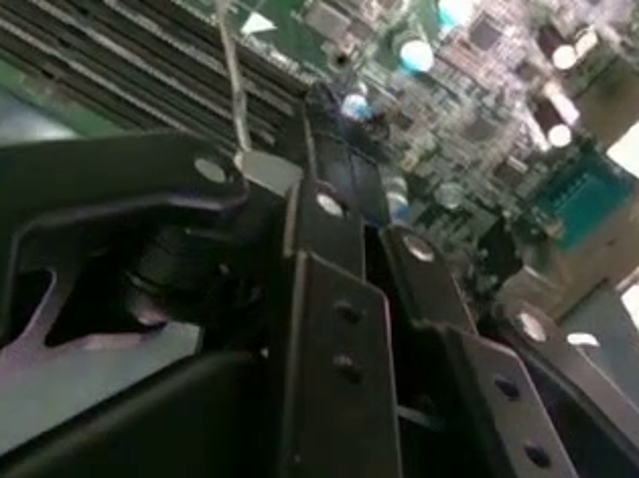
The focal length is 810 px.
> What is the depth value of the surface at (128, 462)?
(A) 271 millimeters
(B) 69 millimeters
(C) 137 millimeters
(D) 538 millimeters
(B)
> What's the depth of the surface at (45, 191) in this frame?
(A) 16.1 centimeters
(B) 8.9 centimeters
(B)
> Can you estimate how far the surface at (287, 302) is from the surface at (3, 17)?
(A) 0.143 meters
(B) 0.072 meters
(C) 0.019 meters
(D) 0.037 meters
(A)
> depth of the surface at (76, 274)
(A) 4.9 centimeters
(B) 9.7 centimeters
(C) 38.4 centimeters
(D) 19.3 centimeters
(B)
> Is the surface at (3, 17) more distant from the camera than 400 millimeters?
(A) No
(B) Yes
(A)
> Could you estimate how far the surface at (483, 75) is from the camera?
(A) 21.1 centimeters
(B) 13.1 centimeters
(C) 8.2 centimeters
(A)
